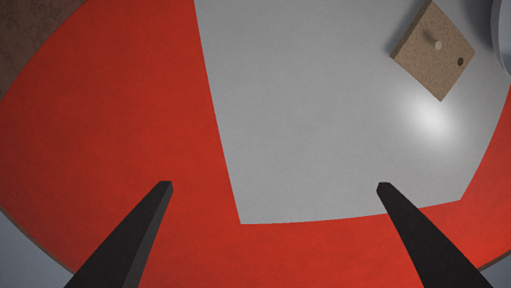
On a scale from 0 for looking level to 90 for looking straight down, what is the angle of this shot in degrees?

About 54 deg.

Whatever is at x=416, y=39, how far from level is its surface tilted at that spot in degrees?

About 0 deg.

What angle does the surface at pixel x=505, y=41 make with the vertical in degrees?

About 90 deg.

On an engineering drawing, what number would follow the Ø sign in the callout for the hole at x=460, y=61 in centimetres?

About 1.0 cm.

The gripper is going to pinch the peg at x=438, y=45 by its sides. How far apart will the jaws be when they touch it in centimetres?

About 0.9 cm.

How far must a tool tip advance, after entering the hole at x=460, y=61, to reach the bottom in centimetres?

About 0.5 cm.

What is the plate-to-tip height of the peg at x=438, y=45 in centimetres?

About 1.1 cm.

